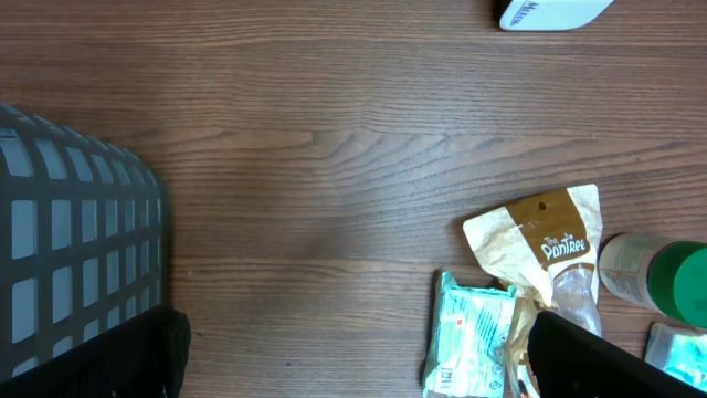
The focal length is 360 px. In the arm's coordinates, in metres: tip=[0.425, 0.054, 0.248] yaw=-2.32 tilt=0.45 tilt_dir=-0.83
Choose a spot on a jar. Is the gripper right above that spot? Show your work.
Jar: pixel (652, 266)
Spot straight below the gripper: (343, 233)
Error right in the image ≈ 0.256 m
Error up in the image ≈ -0.020 m
Image right, in the arm's axes = (cos(yaw), sin(yaw)) = (cos(-2.32), sin(-2.32)) = (-0.681, -0.732)
Image up, in the arm's axes = (-sin(yaw), cos(yaw)) = (0.732, -0.681)
Move = error right × image right + error up × image up = 0.256 × (-0.681, -0.732) + (-0.020) × (0.732, -0.681) = (-0.189, -0.174) m
Goal = tip + move = (0.425, 0.054) + (-0.189, -0.174) = (0.236, -0.120) m
Length of the move = √((-0.189)² + (-0.174)²) = 0.257 m
Lined up (within 0.02 m)? 0.257 ≥ 0.02, so no
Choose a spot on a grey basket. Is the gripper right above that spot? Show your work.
Grey basket: pixel (84, 198)
Spot straight below the gripper: (343, 233)
Error right in the image ≈ -0.146 m
Error up in the image ≈ 0.032 m
Image right, in the arm's axes = (cos(yaw), sin(yaw)) = (cos(-2.32), sin(-2.32)) = (-0.681, -0.732)
Image up, in the arm's axes = (-sin(yaw), cos(yaw)) = (0.732, -0.681)
Move = error right × image right + error up × image up = -0.146 × (-0.681, -0.732) + 0.032 × (0.732, -0.681) = (0.123, 0.085) m
Goal = tip + move = (0.425, 0.054) + (0.123, 0.085) = (0.548, 0.139) m
Length of the move = √(0.123² + 0.085²) = 0.150 m
Lined up (within 0.02 m)? 0.150 ≥ 0.02, so no
